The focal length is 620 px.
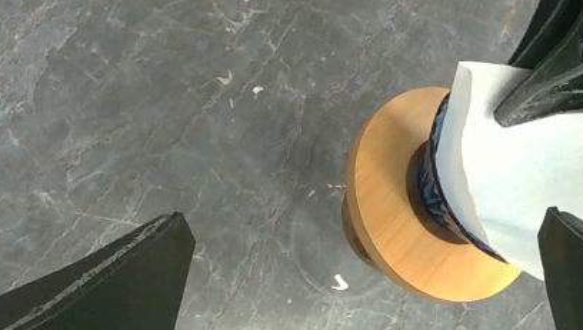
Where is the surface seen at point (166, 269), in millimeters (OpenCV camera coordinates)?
(-26, 22, 137)

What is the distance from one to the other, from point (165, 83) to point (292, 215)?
0.423 feet

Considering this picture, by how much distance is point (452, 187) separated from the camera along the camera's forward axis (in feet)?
0.85

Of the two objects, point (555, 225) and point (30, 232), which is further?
point (30, 232)

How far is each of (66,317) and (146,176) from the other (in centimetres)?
33.7

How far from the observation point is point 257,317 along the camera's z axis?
424 mm

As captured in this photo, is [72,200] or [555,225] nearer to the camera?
[555,225]

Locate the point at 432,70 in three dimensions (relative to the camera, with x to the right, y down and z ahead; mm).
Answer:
(124, -83, 532)

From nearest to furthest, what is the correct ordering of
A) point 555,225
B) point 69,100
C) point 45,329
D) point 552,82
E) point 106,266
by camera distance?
point 45,329 → point 106,266 → point 555,225 → point 552,82 → point 69,100

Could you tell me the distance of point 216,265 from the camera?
0.42m

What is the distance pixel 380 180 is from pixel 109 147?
0.20 m

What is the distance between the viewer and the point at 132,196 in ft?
1.37

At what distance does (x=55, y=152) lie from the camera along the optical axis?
0.41m

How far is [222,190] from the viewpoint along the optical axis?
1.440ft

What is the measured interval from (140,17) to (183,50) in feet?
0.12

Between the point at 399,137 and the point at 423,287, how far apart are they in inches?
3.14

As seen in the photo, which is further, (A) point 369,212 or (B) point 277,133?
(B) point 277,133

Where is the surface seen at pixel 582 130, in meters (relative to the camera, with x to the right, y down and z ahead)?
(0.136, -0.016, 0.273)

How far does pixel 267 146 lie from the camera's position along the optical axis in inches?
18.10

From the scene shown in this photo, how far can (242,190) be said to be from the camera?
0.44 metres

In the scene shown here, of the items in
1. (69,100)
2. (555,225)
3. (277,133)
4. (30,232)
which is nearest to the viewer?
(555,225)

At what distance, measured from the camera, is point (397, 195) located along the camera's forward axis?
31.7cm
